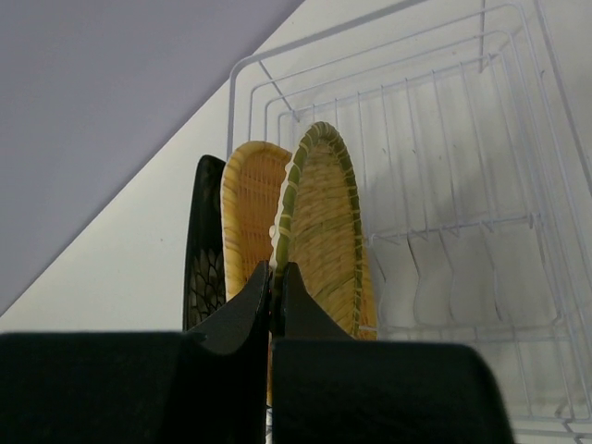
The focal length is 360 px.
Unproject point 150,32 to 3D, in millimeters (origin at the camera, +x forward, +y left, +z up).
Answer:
(482, 194, 258)

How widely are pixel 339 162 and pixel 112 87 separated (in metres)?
0.420

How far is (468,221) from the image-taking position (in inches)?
14.66

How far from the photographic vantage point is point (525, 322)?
1.072 ft

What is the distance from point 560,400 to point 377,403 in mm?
373

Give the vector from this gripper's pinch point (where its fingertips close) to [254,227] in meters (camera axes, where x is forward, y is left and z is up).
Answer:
(0.123, 0.024, 0.016)

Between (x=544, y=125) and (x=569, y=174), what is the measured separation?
0.192 feet

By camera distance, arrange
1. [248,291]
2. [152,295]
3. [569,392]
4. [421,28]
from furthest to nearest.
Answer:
[152,295]
[421,28]
[569,392]
[248,291]

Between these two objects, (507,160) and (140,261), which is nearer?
(507,160)

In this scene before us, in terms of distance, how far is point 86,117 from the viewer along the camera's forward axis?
511mm

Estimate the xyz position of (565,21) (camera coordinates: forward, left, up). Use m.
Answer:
(0.387, -0.293, 0.219)

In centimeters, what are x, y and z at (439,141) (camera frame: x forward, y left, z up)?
(40.9, -16.5, 9.3)

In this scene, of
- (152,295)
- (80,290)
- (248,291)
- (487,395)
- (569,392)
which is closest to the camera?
(487,395)

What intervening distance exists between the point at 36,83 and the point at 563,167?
60.3 centimetres

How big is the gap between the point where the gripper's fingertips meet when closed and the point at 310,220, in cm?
6.4

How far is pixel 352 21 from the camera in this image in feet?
1.480

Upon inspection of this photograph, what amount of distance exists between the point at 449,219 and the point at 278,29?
40.3 centimetres

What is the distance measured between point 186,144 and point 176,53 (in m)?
0.136

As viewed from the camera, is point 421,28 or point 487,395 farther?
point 421,28

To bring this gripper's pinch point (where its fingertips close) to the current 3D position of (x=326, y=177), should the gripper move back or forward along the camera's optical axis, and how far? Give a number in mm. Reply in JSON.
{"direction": "forward", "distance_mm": 75}

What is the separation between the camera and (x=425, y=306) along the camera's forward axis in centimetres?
36.7

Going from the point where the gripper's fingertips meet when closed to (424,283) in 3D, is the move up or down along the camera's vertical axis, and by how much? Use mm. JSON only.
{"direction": "down", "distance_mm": 44}

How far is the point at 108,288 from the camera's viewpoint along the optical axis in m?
0.571

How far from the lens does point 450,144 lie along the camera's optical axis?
40.3 cm

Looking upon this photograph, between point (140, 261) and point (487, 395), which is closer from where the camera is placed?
point (487, 395)

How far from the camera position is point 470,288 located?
0.354m

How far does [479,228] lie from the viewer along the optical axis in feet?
1.202
